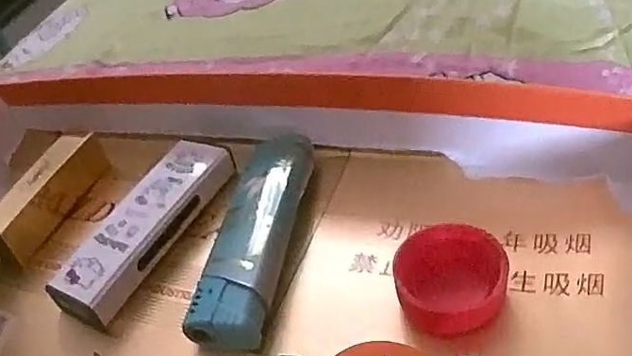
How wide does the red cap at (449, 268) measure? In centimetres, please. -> 3.0 centimetres
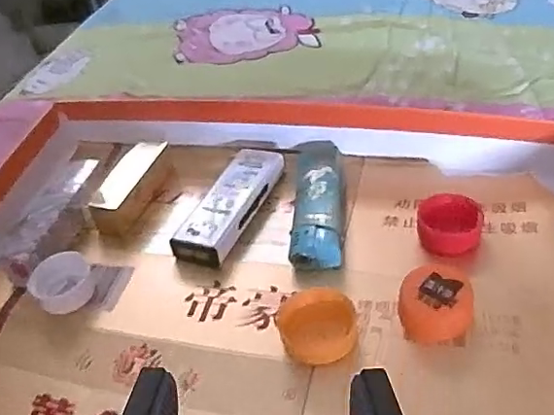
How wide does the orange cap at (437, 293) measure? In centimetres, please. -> 2.9 centimetres
